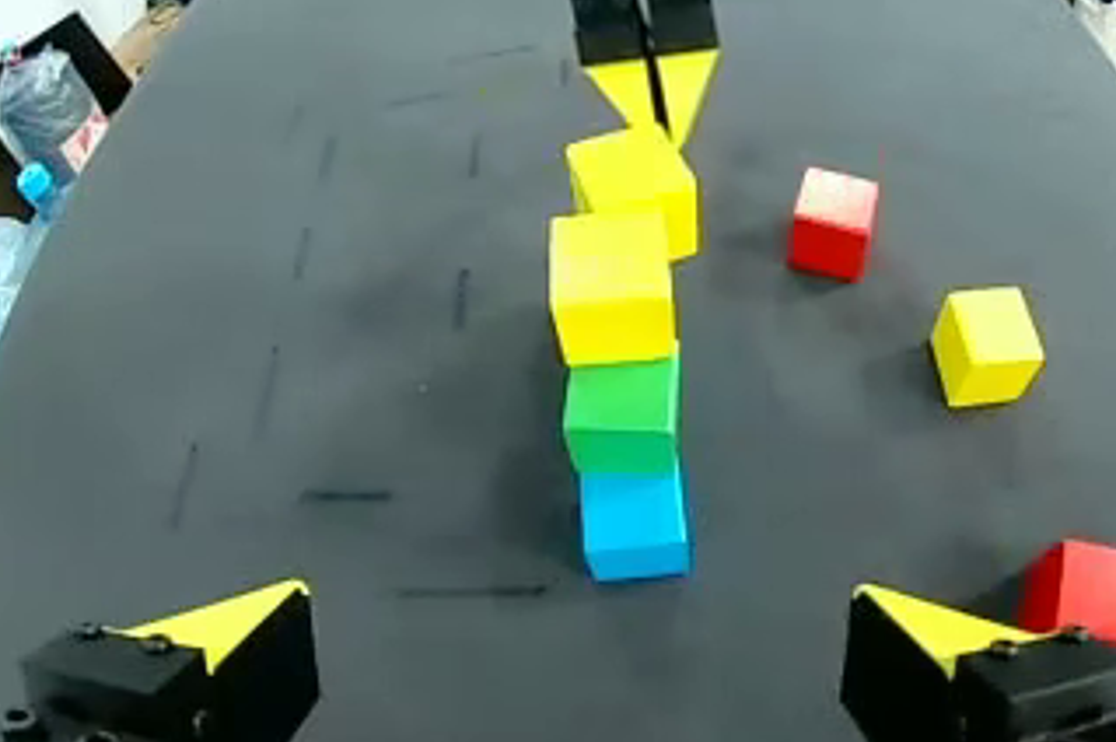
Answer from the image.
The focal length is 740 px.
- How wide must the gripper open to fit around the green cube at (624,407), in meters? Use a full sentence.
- A gripper closing on the green cube at (624,407) needs an opening of about 0.030 m.
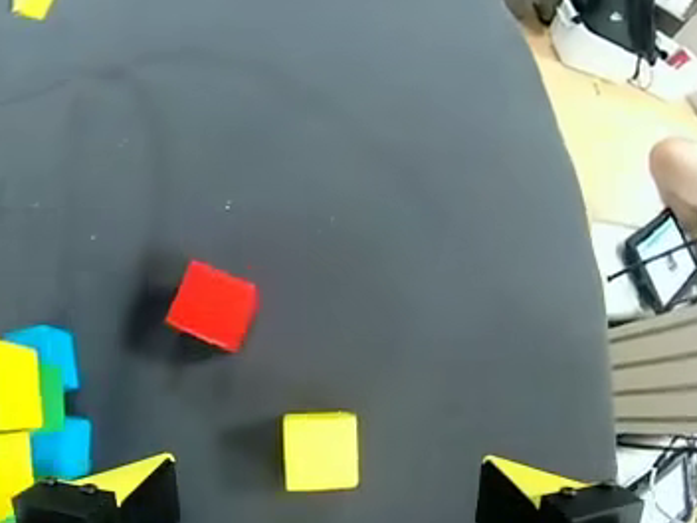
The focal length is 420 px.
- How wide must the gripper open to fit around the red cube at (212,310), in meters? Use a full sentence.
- A gripper closing on the red cube at (212,310) needs an opening of about 0.034 m.
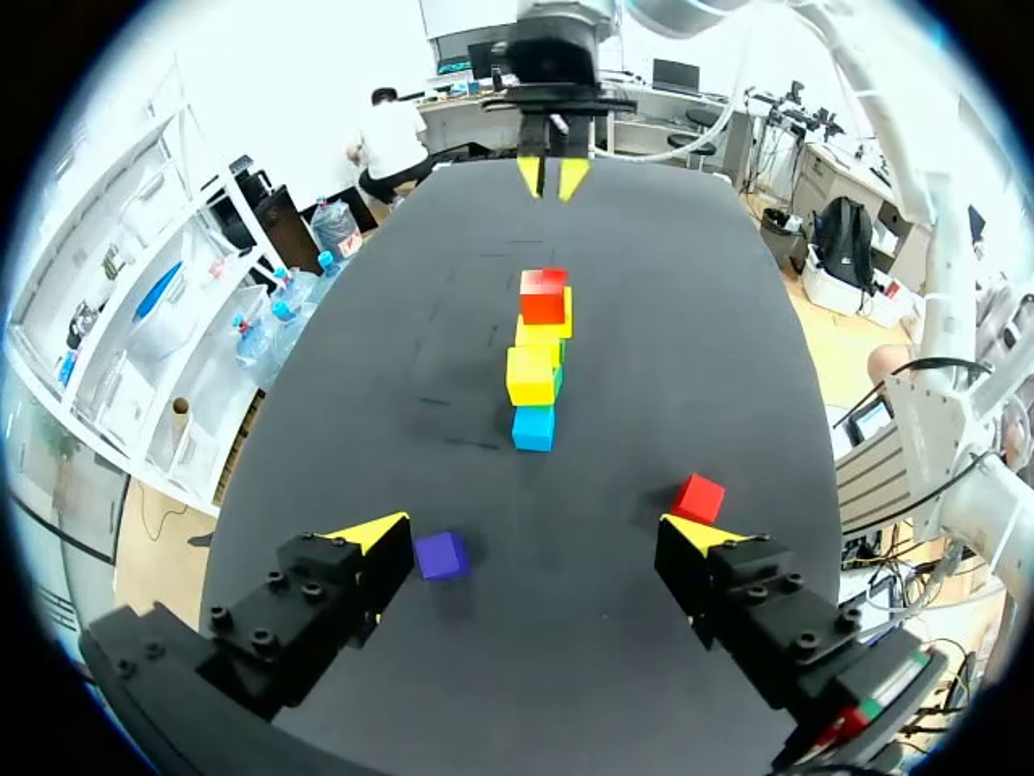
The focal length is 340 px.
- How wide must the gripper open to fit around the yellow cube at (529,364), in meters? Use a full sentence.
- A gripper closing on the yellow cube at (529,364) needs an opening of about 0.031 m.
